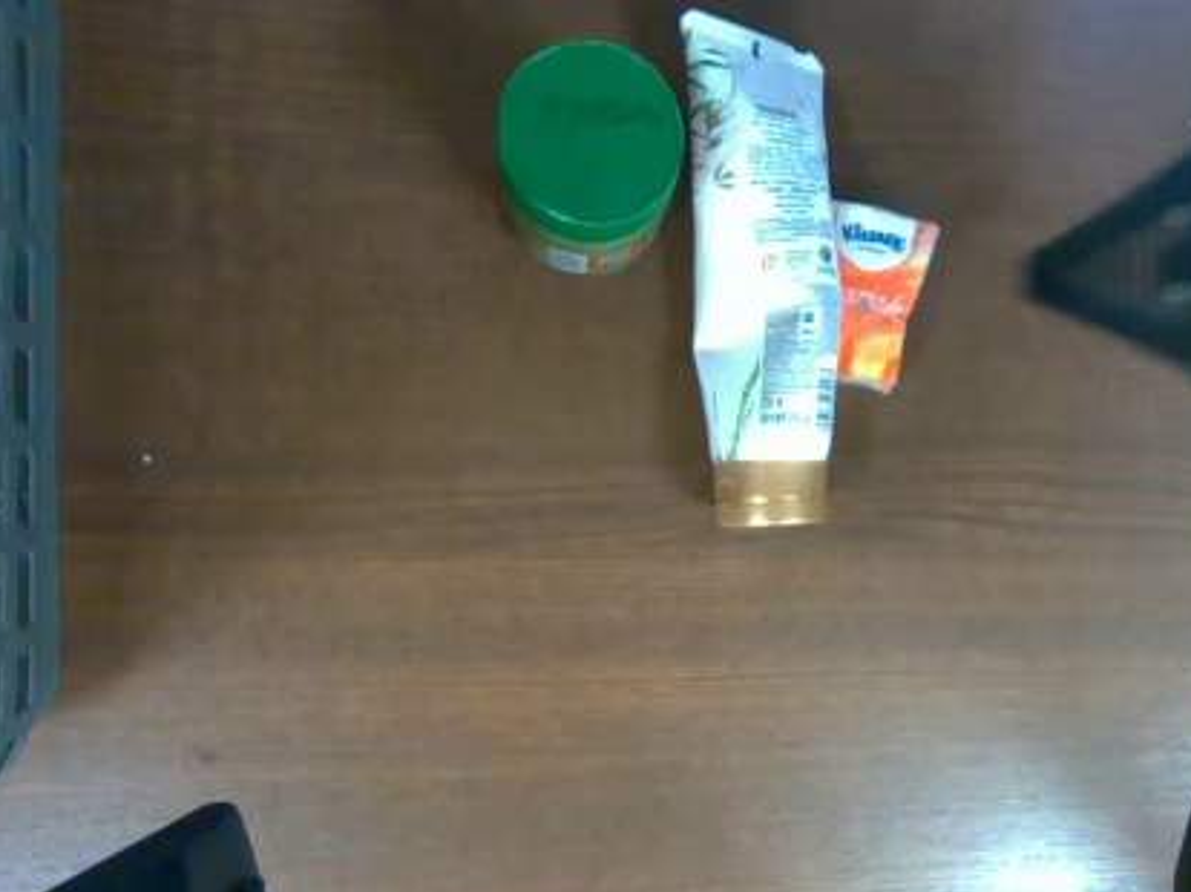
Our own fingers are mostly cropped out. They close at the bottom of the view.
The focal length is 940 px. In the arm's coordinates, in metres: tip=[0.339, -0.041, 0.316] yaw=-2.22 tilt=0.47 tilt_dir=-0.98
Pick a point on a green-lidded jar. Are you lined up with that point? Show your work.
Green-lidded jar: pixel (591, 116)
Where the gripper would land: (602, 587)
Offset right in the image ≈ -0.008 m
Offset up in the image ≈ 0.173 m
Image right, in the arm's axes = (cos(yaw), sin(yaw)) = (cos(-2.22), sin(-2.22)) = (-0.605, -0.797)
Image up, in the arm's axes = (-sin(yaw), cos(yaw)) = (0.797, -0.605)
Move = offset right · image right + offset up · image up = -0.008 · (-0.605, -0.797) + 0.173 · (0.797, -0.605) = (0.143, -0.098) m
Goal = tip + move = (0.339, -0.041) + (0.143, -0.098) = (0.482, -0.139) m
Distance to move = √(0.143² + (-0.098)²) = 0.173 m
Lined up (within 0.02 m)? 0.173 ≥ 0.02, so no
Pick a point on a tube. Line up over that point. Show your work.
Tube: pixel (769, 289)
Where the gripper would land: (602, 587)
Offset right in the image ≈ 0.065 m
Offset up in the image ≈ 0.126 m
Image right, in the arm's axes = (cos(yaw), sin(yaw)) = (cos(-2.22), sin(-2.22)) = (-0.605, -0.797)
Image up, in the arm's axes = (-sin(yaw), cos(yaw)) = (0.797, -0.605)
Move = offset right · image right + offset up · image up = 0.065 · (-0.605, -0.797) + 0.126 · (0.797, -0.605) = (0.061, -0.128) m
Goal = tip + move = (0.339, -0.041) + (0.061, -0.128) = (0.400, -0.169) m
Distance to move = √(0.061² + (-0.128)²) = 0.142 m
Lined up already (within 0.02 m)? 0.142 ≥ 0.02, so no
